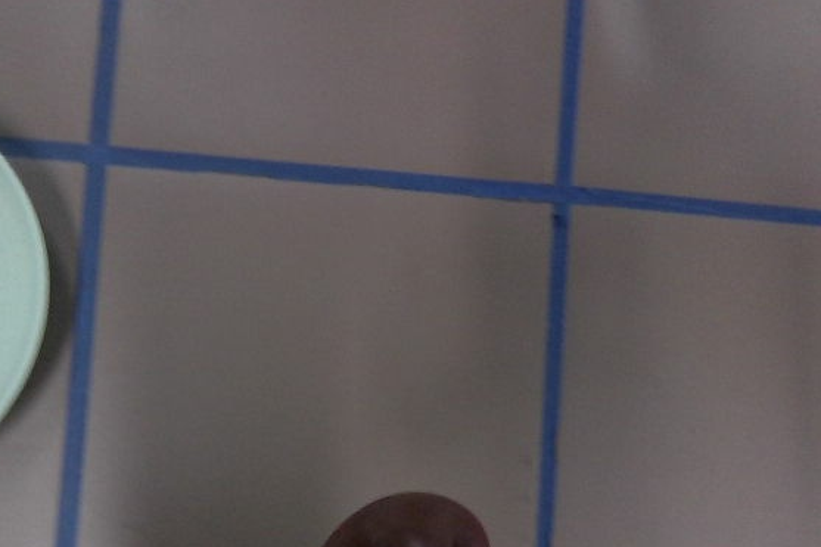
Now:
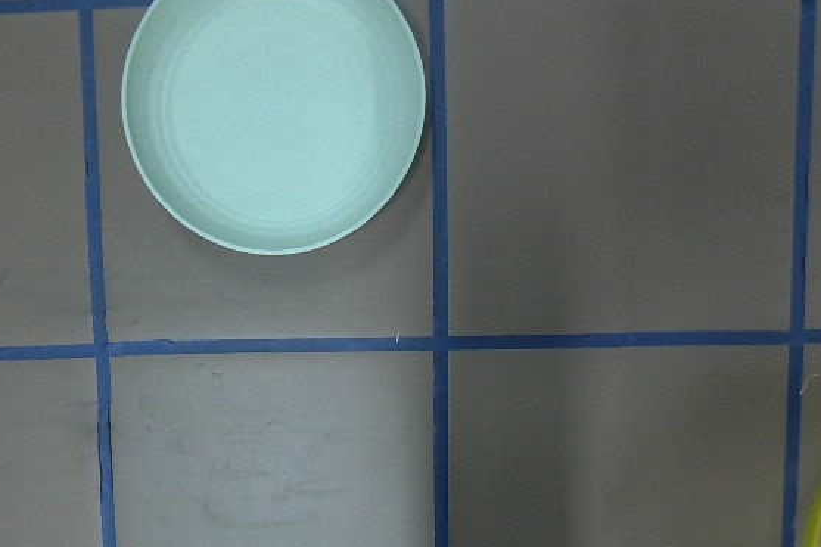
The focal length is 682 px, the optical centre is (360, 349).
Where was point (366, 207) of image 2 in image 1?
out of view
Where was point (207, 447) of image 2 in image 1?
out of view
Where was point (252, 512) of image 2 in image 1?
out of view
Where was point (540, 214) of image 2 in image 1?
[212, 464]
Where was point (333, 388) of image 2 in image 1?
out of view
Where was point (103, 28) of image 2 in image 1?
out of view
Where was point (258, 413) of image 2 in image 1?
out of view
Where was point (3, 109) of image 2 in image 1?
out of view
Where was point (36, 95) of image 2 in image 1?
out of view
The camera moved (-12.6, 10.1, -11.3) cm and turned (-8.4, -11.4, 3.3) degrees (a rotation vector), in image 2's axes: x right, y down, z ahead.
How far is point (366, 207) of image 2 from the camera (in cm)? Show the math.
Same point in image 1: out of view, so can't triangulate
Estimated depth ~ 45.8 cm
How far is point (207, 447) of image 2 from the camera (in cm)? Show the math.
Same point in image 1: out of view, so can't triangulate
Estimated depth ~ 49.2 cm
